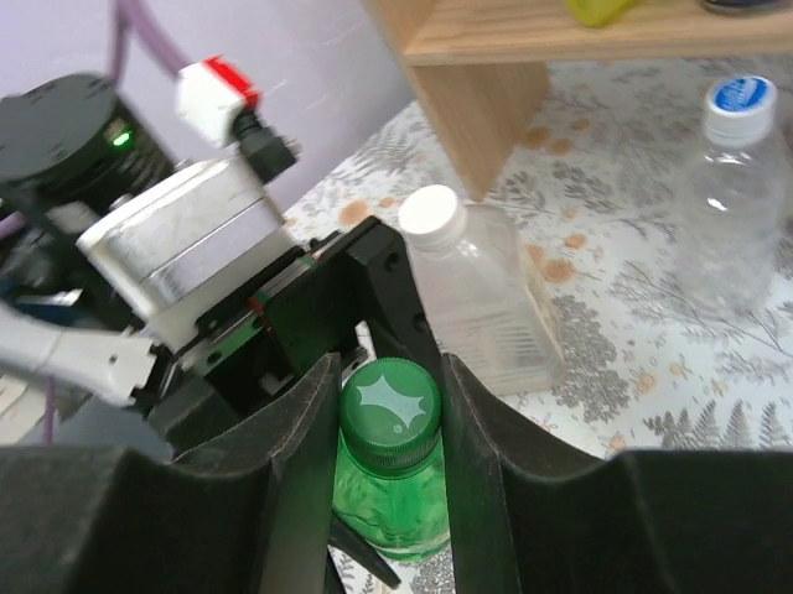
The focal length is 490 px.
Query: From the camera, which is not to the left of the other, the white cap located at [741, 102] or the small green bottle located at [389, 494]?
Result: the white cap
Query: If something moved straight from the lens to each object at the same pace, which trip, to the white cap located at [741, 102] or the small green bottle located at [389, 494], would be quicker?
Result: the small green bottle
Query: Taking horizontal pixel position as a number rising toward the right, does the white cap located at [741, 102] score higher than the small green bottle located at [389, 494]?
Result: yes
Query: Would a stick that only spans the distance from the camera to the white cap located at [741, 102] be long enough to touch the small green bottle located at [389, 494] from the camera?
Result: yes
Query: With y pointing up, when moving the mouse from the white cap located at [741, 102] to the small green bottle located at [389, 494], is the vertical offset positive or negative?
Result: negative
